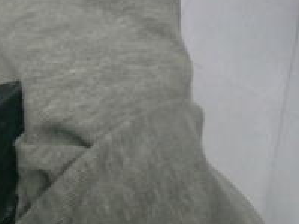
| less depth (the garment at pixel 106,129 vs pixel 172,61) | the garment at pixel 106,129 |
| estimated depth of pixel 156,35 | 12.5 cm |
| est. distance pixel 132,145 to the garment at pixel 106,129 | 0.8 cm |
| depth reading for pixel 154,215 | 7.8 cm |
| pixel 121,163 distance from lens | 8.0 cm |
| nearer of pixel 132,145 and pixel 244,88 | pixel 132,145 |
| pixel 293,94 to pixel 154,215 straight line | 18.6 cm |
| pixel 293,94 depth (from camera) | 22.7 cm |
